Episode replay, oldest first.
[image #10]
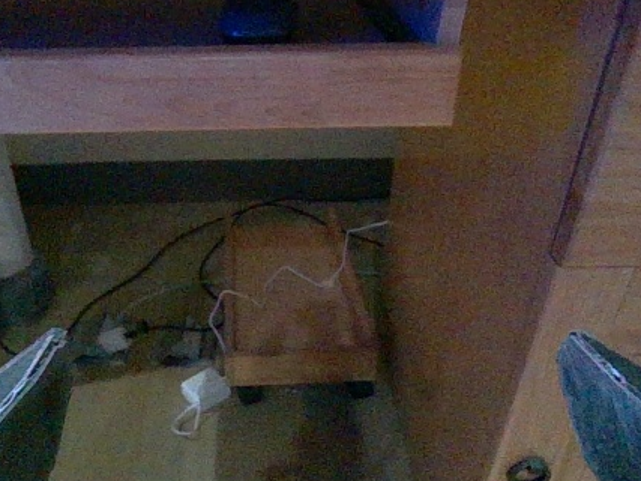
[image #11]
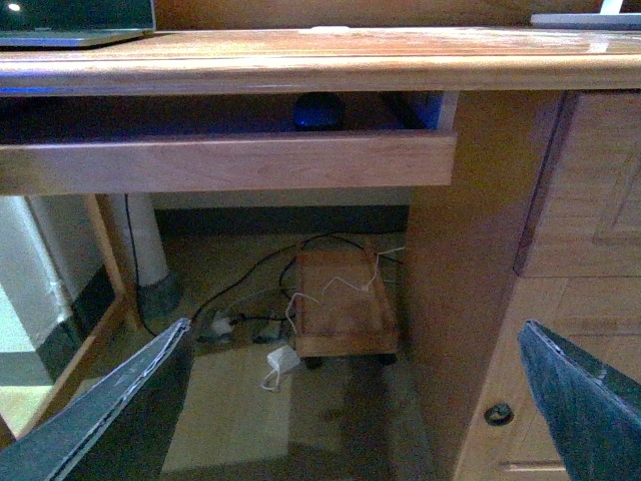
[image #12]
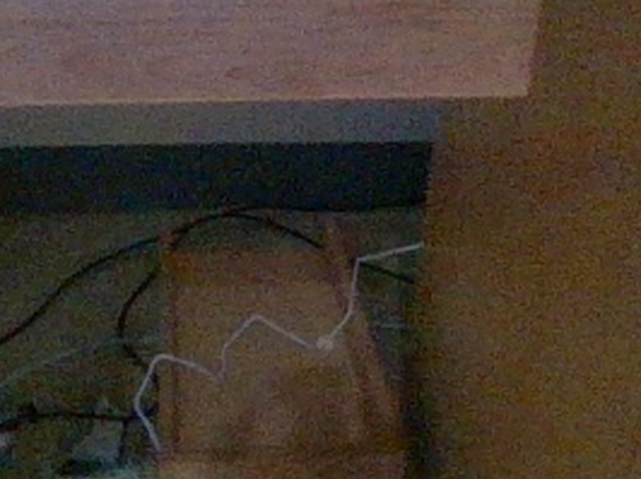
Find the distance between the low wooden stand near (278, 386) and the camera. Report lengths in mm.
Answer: 1074 mm
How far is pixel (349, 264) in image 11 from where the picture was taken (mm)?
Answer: 1256 mm
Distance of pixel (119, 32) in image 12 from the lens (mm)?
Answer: 328 mm
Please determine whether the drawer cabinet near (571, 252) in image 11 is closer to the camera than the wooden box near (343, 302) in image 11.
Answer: yes
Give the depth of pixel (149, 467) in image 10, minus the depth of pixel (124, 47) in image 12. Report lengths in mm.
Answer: 563 mm
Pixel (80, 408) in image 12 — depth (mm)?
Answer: 1132 mm
